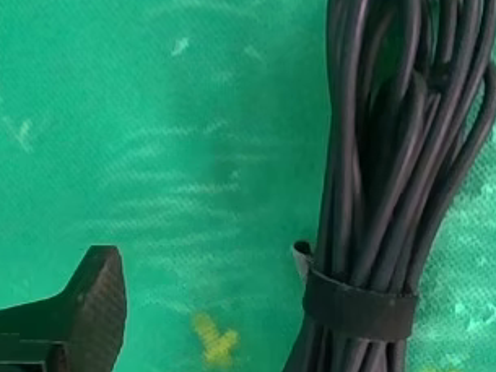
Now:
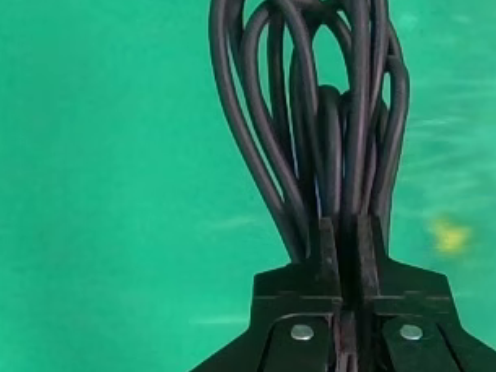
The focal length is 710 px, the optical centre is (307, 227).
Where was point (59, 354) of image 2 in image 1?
out of view
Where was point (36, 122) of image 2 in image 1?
out of view
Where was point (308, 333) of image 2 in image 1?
on the gripper
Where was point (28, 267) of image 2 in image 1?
out of view
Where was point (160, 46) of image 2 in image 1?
out of view
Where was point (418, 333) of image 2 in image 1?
on the gripper
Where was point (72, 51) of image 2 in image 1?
out of view
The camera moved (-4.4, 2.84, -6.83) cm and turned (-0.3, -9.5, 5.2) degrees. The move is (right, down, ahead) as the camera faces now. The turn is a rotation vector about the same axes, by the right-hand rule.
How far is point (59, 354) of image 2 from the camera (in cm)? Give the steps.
Same point in image 1: out of view, so can't triangulate
Estimated depth ~ 32.1 cm
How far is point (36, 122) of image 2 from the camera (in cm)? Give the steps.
Same point in image 1: out of view, so can't triangulate
Estimated depth ~ 29.9 cm
